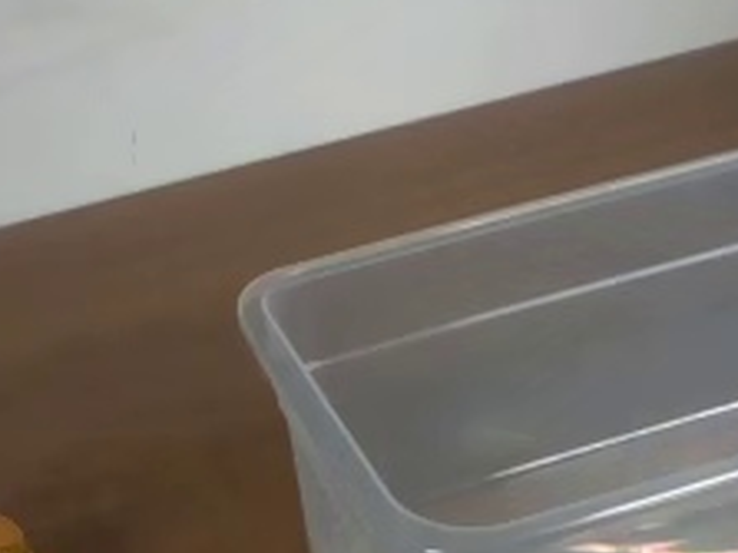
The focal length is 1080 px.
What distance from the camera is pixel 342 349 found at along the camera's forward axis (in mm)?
330

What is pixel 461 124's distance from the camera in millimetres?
687

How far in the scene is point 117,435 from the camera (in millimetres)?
422

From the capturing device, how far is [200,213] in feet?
1.979

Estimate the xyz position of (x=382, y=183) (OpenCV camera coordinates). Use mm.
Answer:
(5, -52, 619)

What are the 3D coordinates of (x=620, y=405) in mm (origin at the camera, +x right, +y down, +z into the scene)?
(84, 45, 388)

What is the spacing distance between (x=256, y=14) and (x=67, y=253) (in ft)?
0.587

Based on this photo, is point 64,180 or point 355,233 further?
point 64,180

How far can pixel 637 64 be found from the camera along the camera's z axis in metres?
0.755

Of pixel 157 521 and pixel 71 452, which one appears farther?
pixel 71 452

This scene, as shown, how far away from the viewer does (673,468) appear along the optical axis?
1.264ft

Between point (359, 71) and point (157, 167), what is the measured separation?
0.138 m

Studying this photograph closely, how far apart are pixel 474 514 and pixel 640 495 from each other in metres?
0.138

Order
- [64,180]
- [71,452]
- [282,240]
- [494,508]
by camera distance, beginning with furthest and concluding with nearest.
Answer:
1. [64,180]
2. [282,240]
3. [71,452]
4. [494,508]

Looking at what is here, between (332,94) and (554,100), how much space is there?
0.143 m

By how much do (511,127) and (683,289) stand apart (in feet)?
1.021

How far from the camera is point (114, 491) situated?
392 mm

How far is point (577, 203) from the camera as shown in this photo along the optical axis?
34.7cm

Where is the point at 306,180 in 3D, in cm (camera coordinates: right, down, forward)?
(-3.9, -5.6, 62.9)

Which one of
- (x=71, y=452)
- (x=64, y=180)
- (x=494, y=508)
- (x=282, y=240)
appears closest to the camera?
(x=494, y=508)

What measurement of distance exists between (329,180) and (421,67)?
0.112 metres

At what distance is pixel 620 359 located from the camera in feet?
1.244
